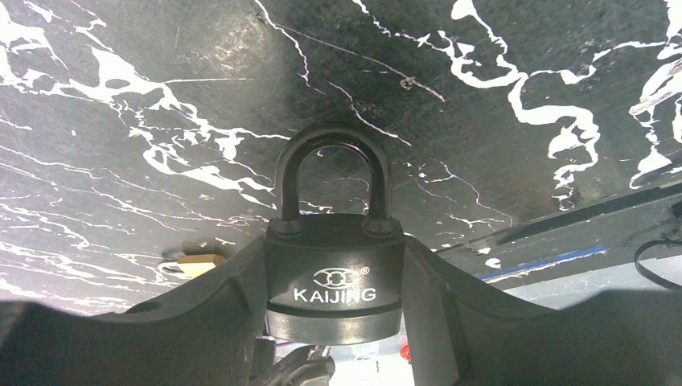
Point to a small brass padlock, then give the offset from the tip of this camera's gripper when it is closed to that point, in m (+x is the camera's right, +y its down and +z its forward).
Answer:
[193, 264], offset (-0.112, 0.034, 0.119)

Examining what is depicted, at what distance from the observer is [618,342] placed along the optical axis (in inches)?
1.41

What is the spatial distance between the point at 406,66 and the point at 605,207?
19.0 centimetres

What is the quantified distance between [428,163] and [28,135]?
0.611 ft

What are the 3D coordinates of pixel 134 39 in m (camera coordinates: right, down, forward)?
(-0.069, -0.052, 0.115)

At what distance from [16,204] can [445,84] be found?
247 mm

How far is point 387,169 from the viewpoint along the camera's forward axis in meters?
0.128

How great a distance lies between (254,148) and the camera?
16.6 centimetres

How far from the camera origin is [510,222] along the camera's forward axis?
0.242 metres

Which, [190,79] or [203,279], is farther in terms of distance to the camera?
[190,79]

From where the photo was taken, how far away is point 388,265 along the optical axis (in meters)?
0.132

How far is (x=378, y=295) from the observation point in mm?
134

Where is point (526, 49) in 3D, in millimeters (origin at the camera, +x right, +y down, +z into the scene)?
(66, -52, 123)

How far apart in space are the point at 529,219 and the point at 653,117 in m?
0.102

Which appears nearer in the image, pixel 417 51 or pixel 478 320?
pixel 478 320

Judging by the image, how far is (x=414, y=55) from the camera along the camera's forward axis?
0.124 meters

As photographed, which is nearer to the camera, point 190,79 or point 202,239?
point 190,79

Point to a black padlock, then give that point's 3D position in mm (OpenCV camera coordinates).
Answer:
[334,273], at (-3, 28, 128)

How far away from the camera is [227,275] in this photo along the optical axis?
3.75 inches
